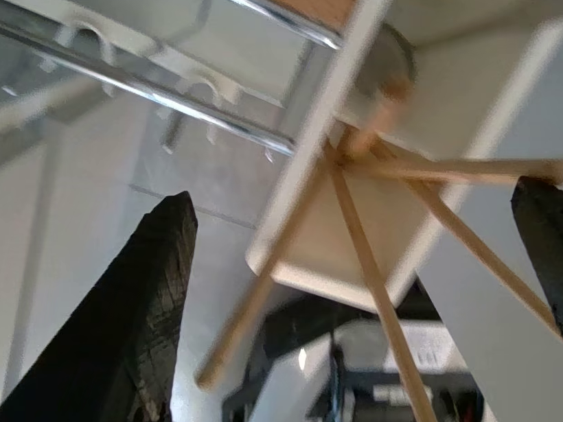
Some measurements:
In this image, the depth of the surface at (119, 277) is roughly 9.2 cm.
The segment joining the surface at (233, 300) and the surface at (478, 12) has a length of 76.5 cm.
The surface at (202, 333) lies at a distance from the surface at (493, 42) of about 83.5 cm.
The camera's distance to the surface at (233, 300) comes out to 89.4 cm.
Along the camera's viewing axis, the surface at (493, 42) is 20.3 cm out.
